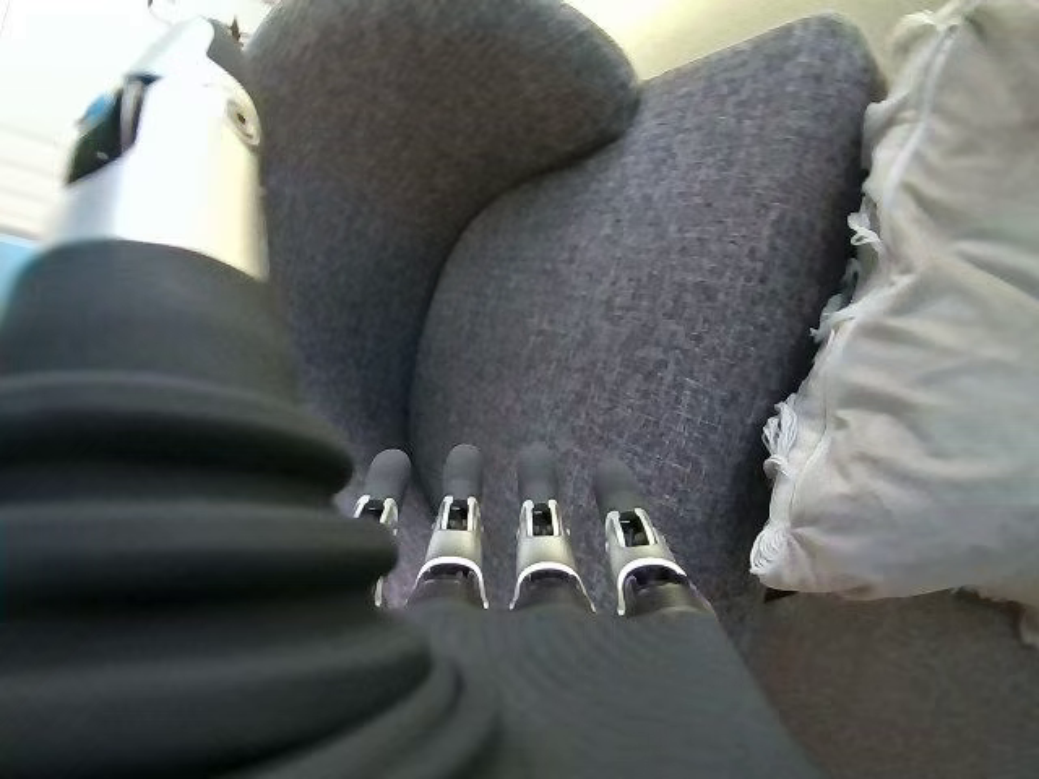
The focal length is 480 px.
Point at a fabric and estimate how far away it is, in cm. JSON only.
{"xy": [903, 463], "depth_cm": 27.8}
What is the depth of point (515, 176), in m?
0.61
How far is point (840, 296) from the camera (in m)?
0.32
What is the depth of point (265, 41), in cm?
57.6
